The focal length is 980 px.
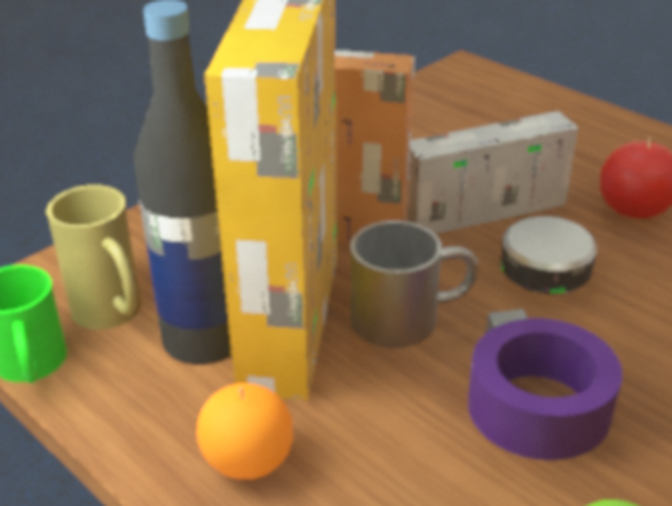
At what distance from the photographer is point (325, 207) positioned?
0.836 metres

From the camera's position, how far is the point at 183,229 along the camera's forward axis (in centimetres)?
75.1

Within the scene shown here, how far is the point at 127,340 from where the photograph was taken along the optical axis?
0.860m

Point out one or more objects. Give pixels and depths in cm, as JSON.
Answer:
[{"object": "box", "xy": [277, 173], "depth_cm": 67.4}, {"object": "mug", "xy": [95, 256], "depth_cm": 82.7}]

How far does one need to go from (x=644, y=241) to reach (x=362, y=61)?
1.100ft

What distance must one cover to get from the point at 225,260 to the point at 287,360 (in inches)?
4.10

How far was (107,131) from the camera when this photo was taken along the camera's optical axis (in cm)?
275.4

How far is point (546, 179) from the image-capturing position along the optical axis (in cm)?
100.4

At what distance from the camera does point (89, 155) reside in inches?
104.09

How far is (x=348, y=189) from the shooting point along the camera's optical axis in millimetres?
943

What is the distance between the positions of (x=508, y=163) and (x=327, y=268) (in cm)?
22.3

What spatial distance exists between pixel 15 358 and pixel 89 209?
6.03 inches

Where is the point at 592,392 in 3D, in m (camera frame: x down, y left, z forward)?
(0.104, -0.191, 0.734)

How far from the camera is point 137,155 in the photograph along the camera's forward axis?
0.740 meters

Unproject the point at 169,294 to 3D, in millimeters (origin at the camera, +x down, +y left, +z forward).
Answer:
(33, 137, 793)
